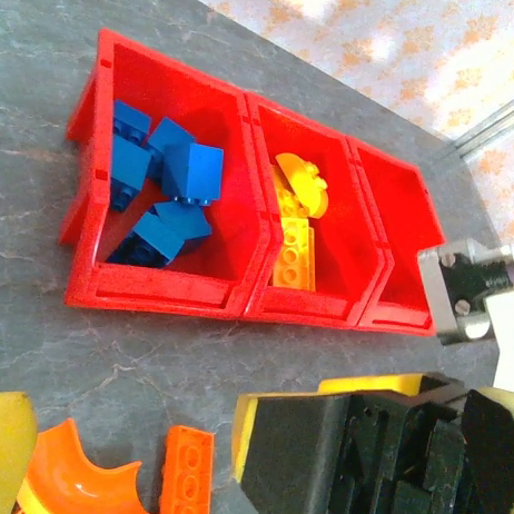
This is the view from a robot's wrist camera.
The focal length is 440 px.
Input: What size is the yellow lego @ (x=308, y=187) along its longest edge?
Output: 6.2 cm
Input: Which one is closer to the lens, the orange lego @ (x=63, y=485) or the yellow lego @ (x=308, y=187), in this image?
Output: the orange lego
